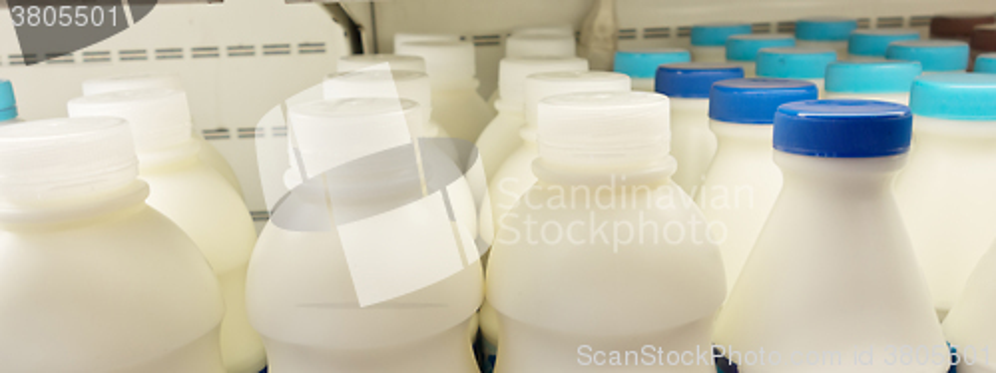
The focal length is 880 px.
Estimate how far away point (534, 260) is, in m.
0.27
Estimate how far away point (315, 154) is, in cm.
26.1
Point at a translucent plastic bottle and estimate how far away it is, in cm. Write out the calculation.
Pixel: (744, 162)
Edges: (728, 288), (759, 78)
Span in pixels = √((759 - 728)² + (288 - 78)²) = 212 px
Real span ≈ 7.9 cm
Depth = focal length · real span / span in pixels = 880 · 7.9 / 212 = 32.8 cm
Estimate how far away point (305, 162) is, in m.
0.26
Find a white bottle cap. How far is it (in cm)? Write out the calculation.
Pixel: (604, 130)
Edges: (538, 134), (668, 128)
Span in pixels = √((668 - 538)² + (134 - 128)²) = 130 px
Real span ≈ 3.9 cm
Depth = focal length · real span / span in pixels = 880 · 3.9 / 130 = 26.4 cm
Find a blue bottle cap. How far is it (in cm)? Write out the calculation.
Pixel: (843, 128)
Edges: (775, 128), (911, 128)
Span in pixels = 911 - 775 = 136 px
Real span ≈ 4.1 cm
Depth = focal length · real span / span in pixels = 880 · 4.1 / 136 = 26.5 cm
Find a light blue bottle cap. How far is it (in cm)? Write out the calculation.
Pixel: (871, 76)
Edges: (827, 78), (921, 72)
Span in pixels = √((921 - 827)² + (78 - 72)²) = 94 px
Real span ≈ 3.9 cm
Depth = focal length · real span / span in pixels = 880 · 3.9 / 94 = 36.5 cm
